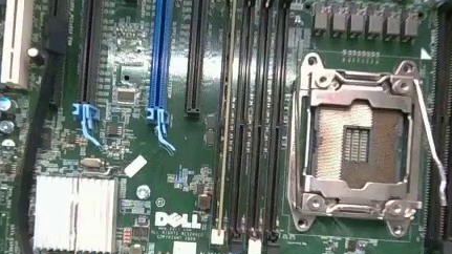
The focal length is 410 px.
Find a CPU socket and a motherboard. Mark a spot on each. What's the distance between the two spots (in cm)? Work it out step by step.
CPU socket: at (354, 128), depth: about 23.7 cm
Motherboard: at (278, 120), depth: about 23.6 cm
Difference across the image: about 4.5 cm
Depth difference = 23.7 - 23.6 = 0.1 cm
Total distance = sqrt(difference across the image^2 + depth difference^2) = sqrt(4.5^2 + 0.1^2) = 4.5 cm
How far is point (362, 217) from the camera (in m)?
0.235
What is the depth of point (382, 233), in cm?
23.9
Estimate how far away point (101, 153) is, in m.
0.240
